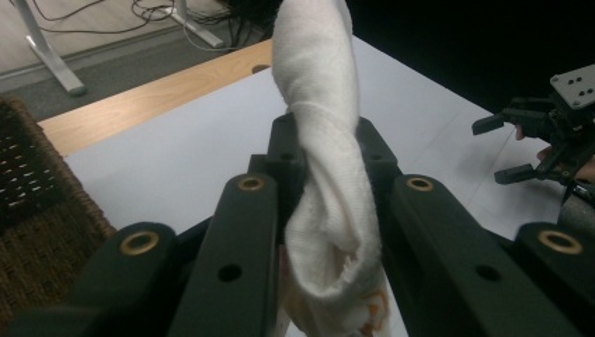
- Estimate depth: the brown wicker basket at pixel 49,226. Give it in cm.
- About 29.4 centimetres from the camera.
